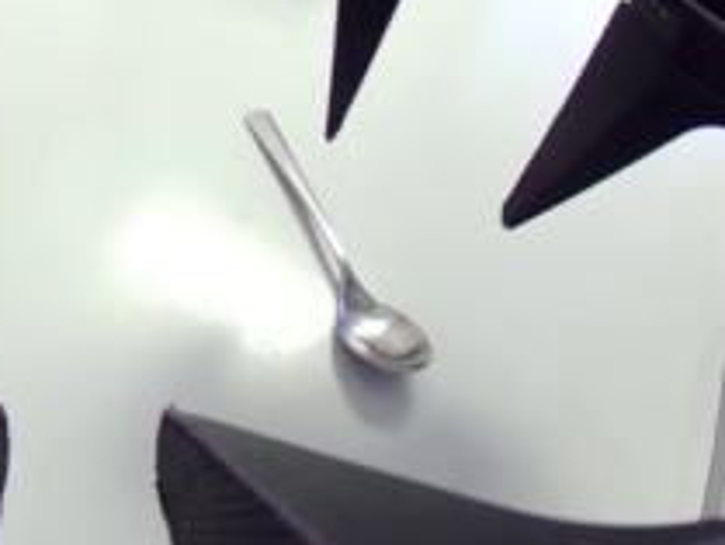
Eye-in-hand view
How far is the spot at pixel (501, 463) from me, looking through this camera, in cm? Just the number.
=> 26.8
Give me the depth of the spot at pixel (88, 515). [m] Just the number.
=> 0.209
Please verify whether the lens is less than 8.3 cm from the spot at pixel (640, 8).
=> nope
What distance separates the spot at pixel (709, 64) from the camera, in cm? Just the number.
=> 18.9
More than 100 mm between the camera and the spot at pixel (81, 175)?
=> yep
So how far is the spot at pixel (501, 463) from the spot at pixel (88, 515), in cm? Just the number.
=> 14.0
